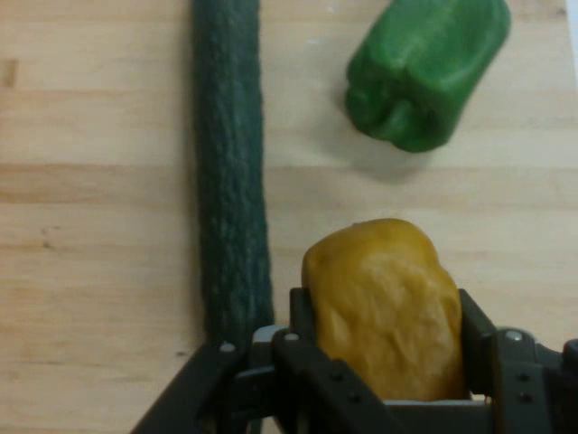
Query: quick q: the surface at (248, 408) farther from cam than the long dark cucumber at (230, 172)? Write 1 for yes and 0 for no.
Result: 0
Query: I need to know if the surface at (488, 86) is closer than 60 cm to the camera. Write 1 for yes and 0 for no.
Result: 1
Query: Please give distance of the long dark cucumber at (230, 172) from the surface at (113, 63).
Result: around 11.2 cm
Query: Which is closer to the camera if you compare the wooden cutting board at (100, 208) and the yellow-brown potato at (385, 302)?
Result: the yellow-brown potato
Query: Estimate depth: the surface at (113, 63).
Result: around 32.5 cm
Query: What's the depth to the green bell pepper at (424, 69)?
Result: around 25.7 cm
Query: Which is the far one, the surface at (415, 325) or the surface at (472, 62)?
Result: the surface at (472, 62)
